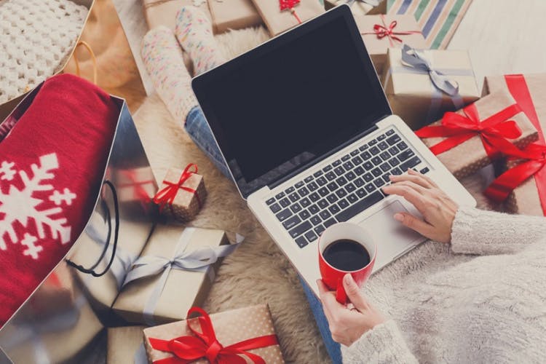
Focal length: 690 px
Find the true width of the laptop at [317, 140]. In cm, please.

30

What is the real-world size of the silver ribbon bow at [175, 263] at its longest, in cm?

23

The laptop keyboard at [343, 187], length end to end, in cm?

26

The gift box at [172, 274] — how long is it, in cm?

24

